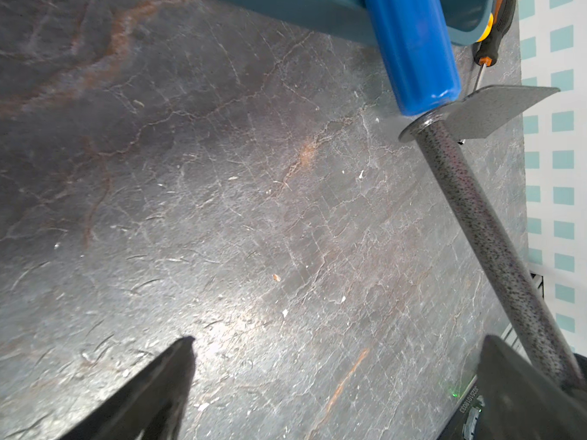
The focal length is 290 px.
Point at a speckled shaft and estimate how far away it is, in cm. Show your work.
Location: (537, 331)
Endpoints: (483, 270), (516, 252)
Size in pixels = √((516 − 483)² + (270 − 252)²) = 38 px
Actual size ≈ 2.1 cm
Depth = focal length × actual size / size in pixels = 290 × 2.1 / 38 = 16.0 cm
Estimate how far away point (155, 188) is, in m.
0.15
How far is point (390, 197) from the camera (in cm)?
26.7
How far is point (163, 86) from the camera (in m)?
0.15
